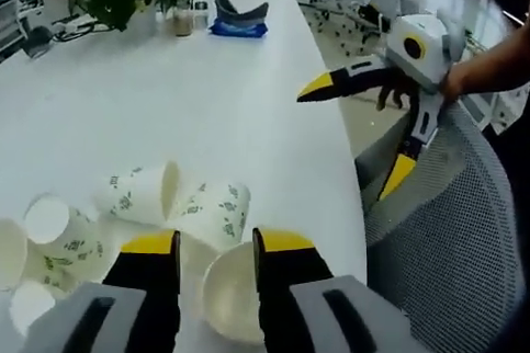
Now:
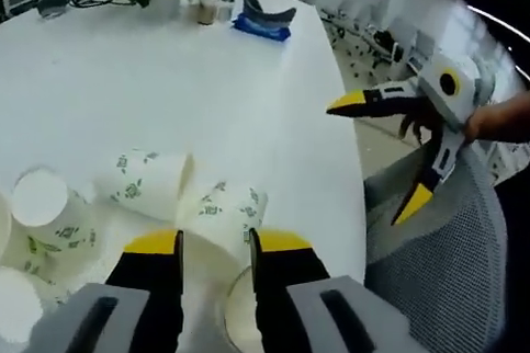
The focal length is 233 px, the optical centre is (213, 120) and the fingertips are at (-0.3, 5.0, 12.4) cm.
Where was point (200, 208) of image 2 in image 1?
[183, 209]
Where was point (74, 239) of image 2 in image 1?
[81, 251]
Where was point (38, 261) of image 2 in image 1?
[57, 276]
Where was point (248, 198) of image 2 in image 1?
[227, 194]
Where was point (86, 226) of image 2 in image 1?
[91, 239]
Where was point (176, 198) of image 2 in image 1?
[161, 204]
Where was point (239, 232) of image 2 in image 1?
[221, 226]
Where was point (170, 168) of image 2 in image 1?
[153, 178]
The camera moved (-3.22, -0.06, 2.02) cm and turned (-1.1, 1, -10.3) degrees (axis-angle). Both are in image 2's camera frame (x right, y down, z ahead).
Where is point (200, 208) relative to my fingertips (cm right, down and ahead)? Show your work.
Same point in image 1: (183, 209)
Lens distortion: small
Corrected for the turn = (183, 209) rotated by (1.1, -1, 10.3) degrees = (164, 197)
Parallax in x = 164 - 200 = -36 px
Pixels from centre = 164 - 213 = -49 px
Depth = (focal length * move right - pixels from centre * move ahead) / parallax = (233 * (-3.22) - (-49) * 2.02) / (-36) = (-750.26 - (-98.98)) / (-36) = -651.28 / (-36) = 18.1 cm
Right of the camera ~ -1.1 cm
Down from the camera ~ 7.2 cm
From the fingertips = (right, down, depth) - fingertips = (-1.1, 7.2, 18.1) - (-0.3, 5.0, 12.4) = (-0.8, 2.2, 5.7) cm
Would closing now pinch that exact spot? no
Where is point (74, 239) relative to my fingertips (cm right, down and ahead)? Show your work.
Same point in image 1: (81, 251)
Lens distortion: too large to triangulate
Depth ~ 13.5 cm
Right of the camera ~ -10.5 cm
Down from the camera ~ 9.0 cm
From the fingertips = (right, down, depth) - fingertips = (-10.5, 9.0, 13.5) - (-0.3, 5.0, 12.4) = (-10.2, 4.0, 1.1) cm
Would closing now pinch that exact spot? no
